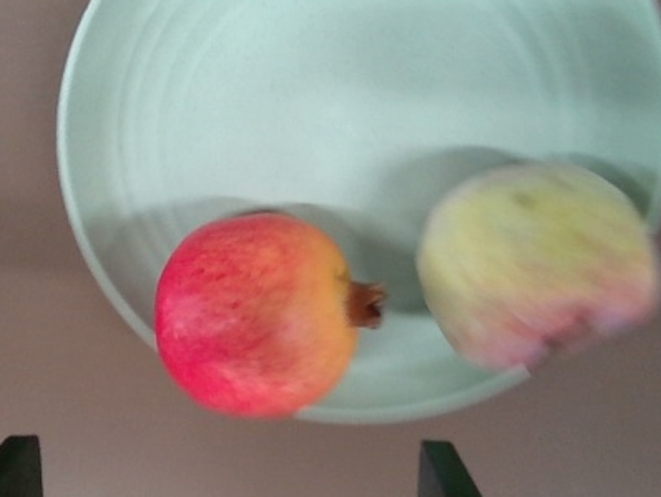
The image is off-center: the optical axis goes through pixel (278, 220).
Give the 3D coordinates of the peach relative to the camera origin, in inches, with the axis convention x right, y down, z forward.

(3.3, 0.6, 8.1)

